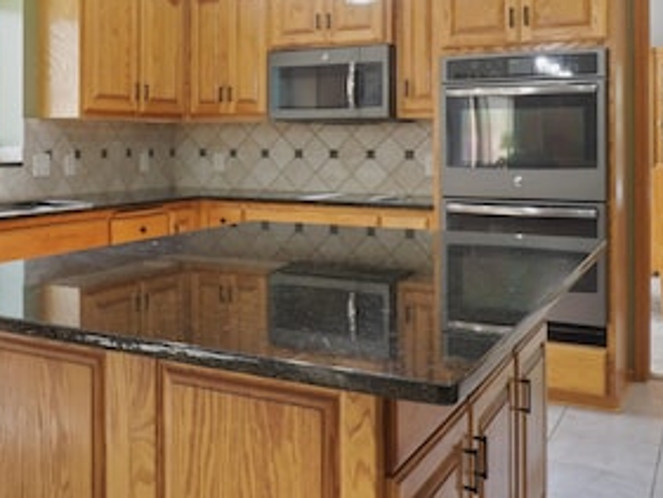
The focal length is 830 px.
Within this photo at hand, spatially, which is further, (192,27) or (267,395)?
(192,27)

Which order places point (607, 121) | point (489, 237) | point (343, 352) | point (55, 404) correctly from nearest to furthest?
point (343, 352)
point (55, 404)
point (489, 237)
point (607, 121)

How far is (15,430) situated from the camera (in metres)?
1.66

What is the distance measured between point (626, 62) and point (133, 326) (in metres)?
3.79

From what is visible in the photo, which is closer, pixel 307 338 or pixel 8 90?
pixel 307 338

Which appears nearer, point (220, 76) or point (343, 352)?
point (343, 352)

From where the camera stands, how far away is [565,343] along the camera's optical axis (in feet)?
13.8

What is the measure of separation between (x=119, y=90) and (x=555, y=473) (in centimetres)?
289

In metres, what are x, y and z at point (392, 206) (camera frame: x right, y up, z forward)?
(0.31, 0.23, 4.49)

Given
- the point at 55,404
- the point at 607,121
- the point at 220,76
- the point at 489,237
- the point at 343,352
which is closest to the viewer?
the point at 343,352

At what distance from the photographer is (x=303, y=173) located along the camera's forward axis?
207 inches

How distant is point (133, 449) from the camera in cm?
155

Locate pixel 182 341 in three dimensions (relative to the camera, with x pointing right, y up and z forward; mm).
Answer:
(-235, -143, 1306)

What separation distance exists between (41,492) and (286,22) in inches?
141

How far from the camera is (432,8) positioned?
14.5ft

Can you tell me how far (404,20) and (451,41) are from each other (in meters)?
0.51

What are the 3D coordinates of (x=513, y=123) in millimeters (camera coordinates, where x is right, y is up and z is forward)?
(850, 607, 4106)

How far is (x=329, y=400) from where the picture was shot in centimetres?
140

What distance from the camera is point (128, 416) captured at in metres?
1.55

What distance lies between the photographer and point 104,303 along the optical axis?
156 centimetres

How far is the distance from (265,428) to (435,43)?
3.17 meters

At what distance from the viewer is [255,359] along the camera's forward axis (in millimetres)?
1237

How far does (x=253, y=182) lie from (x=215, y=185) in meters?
0.30
